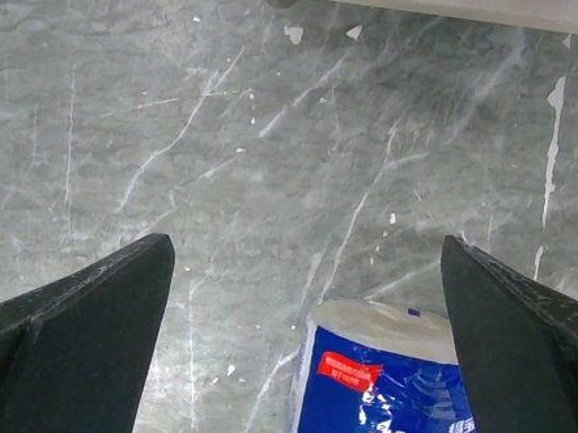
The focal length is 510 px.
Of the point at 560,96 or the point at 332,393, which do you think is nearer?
the point at 332,393

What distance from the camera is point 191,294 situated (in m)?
0.342

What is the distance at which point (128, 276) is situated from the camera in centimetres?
12.4

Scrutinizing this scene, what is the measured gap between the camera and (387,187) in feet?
1.083

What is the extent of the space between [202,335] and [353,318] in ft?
0.393

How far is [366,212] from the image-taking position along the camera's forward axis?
0.332m

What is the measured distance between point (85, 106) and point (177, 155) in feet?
0.218

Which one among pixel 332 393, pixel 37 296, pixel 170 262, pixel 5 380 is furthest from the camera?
pixel 332 393

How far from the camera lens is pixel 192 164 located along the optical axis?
13.15 inches

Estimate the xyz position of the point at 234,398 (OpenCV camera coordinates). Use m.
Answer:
(-0.035, 0.119, 0.347)

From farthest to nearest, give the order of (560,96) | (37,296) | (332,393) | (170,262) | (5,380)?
(560,96), (332,393), (170,262), (37,296), (5,380)

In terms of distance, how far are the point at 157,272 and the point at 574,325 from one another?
0.341 feet

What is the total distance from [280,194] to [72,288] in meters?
0.233

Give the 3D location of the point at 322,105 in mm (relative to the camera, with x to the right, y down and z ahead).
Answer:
(22, -72, 327)

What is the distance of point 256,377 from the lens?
34.5 cm

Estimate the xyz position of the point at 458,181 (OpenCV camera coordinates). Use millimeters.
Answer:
(111, -23, 328)

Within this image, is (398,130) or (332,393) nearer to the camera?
(332,393)

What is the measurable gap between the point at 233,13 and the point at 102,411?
0.895 ft

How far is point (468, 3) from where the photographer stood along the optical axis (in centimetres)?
25.6

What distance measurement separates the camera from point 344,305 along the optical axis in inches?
11.96

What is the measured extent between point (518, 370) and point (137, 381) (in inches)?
3.52

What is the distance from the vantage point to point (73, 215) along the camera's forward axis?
34.0 centimetres

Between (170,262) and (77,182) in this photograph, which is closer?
(170,262)
